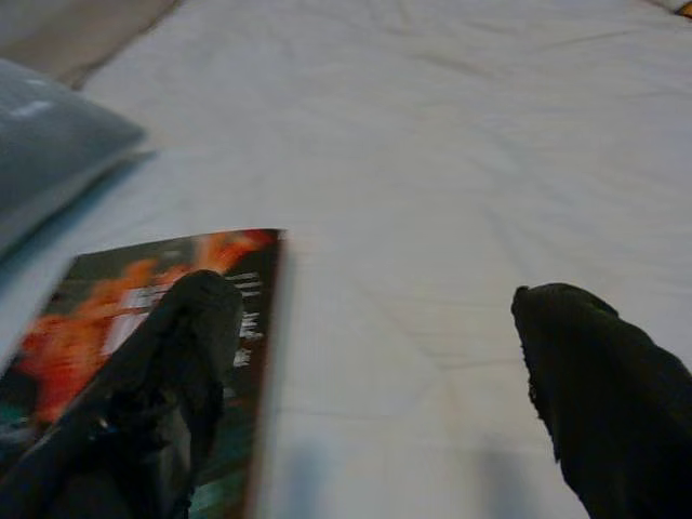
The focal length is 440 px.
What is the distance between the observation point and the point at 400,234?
292 mm

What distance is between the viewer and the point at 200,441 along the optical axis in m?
0.074

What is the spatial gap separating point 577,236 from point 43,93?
39.1 centimetres

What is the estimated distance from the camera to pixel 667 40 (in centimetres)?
46.3

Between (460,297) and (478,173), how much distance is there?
0.127 metres

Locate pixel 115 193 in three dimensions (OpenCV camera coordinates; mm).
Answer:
(-192, -55, 363)

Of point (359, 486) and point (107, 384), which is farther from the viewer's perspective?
point (359, 486)

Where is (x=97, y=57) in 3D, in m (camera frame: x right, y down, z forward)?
(-0.374, -0.304, 0.656)

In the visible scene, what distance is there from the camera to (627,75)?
0.420 metres

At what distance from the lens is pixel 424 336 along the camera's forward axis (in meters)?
0.231

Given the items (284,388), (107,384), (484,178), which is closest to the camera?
(107,384)

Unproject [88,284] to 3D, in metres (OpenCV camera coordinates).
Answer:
(-0.160, 0.016, 0.272)

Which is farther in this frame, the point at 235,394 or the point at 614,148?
the point at 614,148

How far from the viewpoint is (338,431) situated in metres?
0.200

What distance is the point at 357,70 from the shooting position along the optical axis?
50.4 cm

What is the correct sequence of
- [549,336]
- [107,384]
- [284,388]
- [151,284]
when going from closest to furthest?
[107,384]
[549,336]
[284,388]
[151,284]

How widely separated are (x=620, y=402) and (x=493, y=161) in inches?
11.84

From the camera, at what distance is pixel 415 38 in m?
0.560

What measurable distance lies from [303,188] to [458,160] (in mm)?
125

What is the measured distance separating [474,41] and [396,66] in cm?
10.9

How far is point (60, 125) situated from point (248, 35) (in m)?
0.406

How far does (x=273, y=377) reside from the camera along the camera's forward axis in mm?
220

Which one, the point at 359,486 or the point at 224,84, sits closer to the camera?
the point at 359,486
